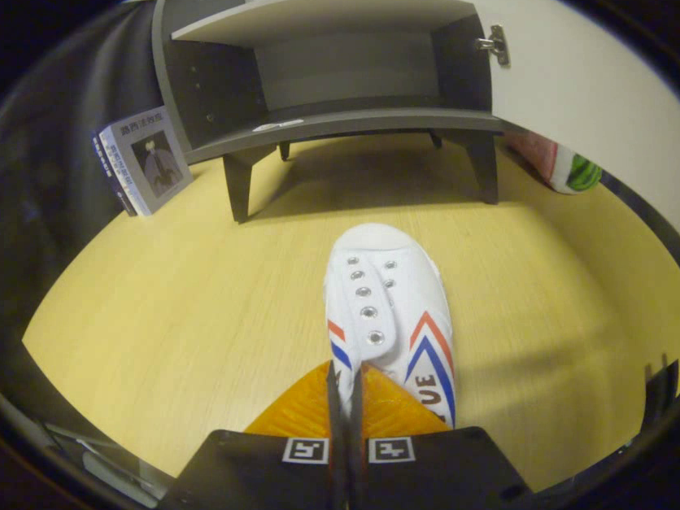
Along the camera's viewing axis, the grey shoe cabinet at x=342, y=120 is 22 centimeters out.
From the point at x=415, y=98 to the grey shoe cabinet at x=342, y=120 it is 23 centimeters.
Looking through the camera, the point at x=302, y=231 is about 31 centimeters away.
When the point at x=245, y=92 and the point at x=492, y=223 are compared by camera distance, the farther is the point at x=245, y=92.
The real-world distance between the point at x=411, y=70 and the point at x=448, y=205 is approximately 35 centimeters.
